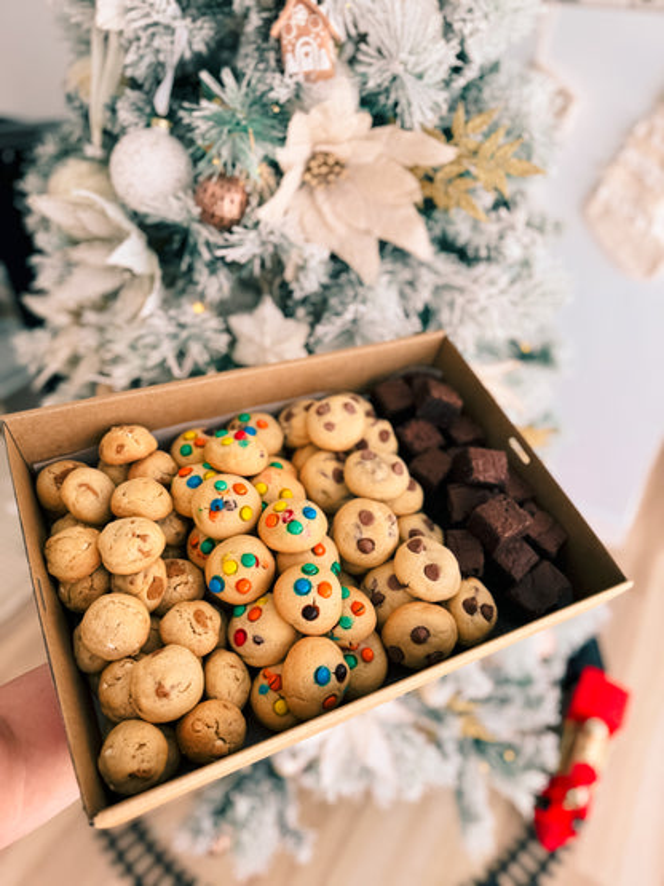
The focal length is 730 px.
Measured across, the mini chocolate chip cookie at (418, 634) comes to 4.0 centimetres.
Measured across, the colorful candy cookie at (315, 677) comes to 4.2 centimetres.
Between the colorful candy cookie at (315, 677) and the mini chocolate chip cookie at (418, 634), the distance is 6.3 centimetres.
